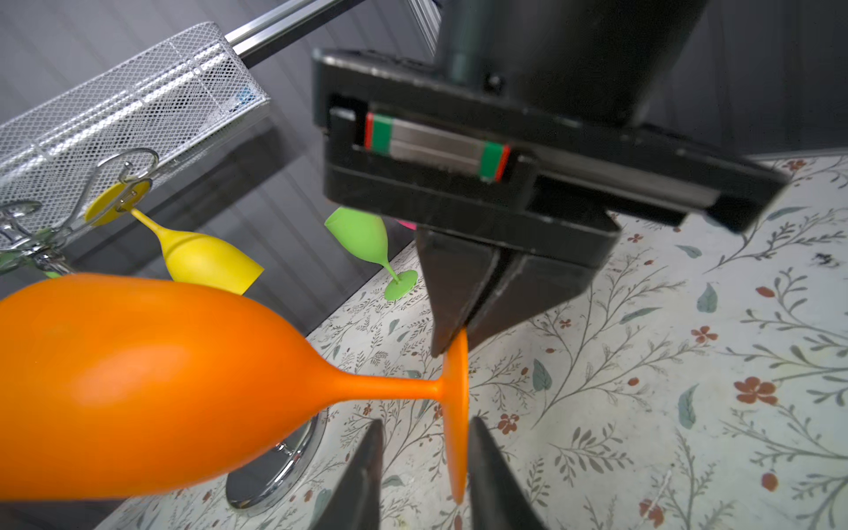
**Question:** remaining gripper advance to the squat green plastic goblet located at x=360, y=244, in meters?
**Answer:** About 0.381 meters.

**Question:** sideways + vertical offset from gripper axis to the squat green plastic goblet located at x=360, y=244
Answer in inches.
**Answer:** The gripper should go 3.8 inches left and 3.8 inches down.

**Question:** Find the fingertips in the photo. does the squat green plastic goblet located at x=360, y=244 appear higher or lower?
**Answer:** In the photo, the squat green plastic goblet located at x=360, y=244 appears higher than the fingertips.

